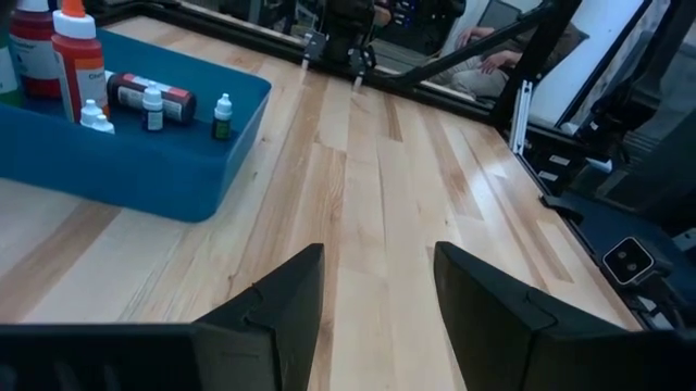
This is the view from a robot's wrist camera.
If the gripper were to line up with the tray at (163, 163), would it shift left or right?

left

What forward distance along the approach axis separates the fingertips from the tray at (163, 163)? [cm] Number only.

14.0

